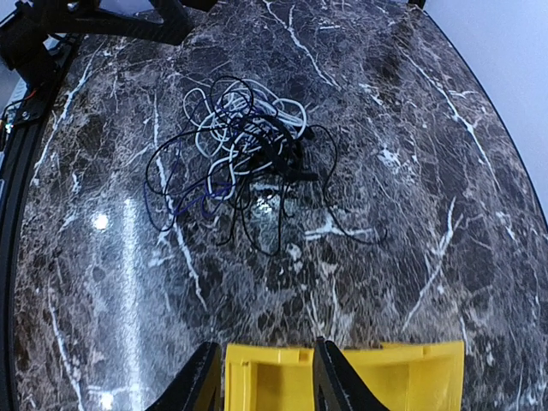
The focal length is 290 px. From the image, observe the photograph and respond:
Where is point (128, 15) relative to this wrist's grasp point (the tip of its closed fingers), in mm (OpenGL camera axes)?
(-73, 153, -27)

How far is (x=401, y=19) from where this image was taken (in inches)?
17.70

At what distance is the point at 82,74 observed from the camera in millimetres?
381

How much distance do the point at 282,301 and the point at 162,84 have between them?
0.317 metres

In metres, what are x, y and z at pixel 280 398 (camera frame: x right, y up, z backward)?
(0.013, -0.169, -0.221)

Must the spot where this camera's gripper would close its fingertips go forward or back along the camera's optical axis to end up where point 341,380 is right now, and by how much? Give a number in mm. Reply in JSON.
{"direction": "back", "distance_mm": 26}

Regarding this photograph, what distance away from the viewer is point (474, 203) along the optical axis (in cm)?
29.7

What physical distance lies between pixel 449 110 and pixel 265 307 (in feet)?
1.211

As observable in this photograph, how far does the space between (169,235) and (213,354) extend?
21.0 cm

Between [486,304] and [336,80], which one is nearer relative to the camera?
[486,304]

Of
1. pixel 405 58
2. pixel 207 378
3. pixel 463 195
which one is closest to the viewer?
pixel 207 378

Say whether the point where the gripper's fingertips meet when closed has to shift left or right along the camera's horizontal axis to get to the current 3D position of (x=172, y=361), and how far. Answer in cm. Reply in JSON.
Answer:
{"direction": "left", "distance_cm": 8.6}

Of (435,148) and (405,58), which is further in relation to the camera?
(405,58)

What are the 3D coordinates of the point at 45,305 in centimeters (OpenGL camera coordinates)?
(-24.0, -10.8, -24.5)

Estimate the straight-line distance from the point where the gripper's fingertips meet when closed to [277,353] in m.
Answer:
0.089

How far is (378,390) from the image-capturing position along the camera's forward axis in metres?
0.220

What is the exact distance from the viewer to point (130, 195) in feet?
0.975

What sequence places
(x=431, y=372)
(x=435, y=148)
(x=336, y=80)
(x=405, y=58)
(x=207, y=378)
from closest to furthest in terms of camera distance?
(x=207, y=378) → (x=431, y=372) → (x=435, y=148) → (x=336, y=80) → (x=405, y=58)

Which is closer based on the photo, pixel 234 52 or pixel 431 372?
pixel 431 372

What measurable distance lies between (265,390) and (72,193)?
0.984 ft

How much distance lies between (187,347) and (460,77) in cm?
54.9

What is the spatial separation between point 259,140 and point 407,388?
0.284 m

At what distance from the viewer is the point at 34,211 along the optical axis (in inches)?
11.31

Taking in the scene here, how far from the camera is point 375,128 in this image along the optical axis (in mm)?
335

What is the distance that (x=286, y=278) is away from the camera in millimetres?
265

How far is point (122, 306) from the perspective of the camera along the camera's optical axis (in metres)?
0.251

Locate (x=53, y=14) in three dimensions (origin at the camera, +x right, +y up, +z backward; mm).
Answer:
(-108, 97, -100)
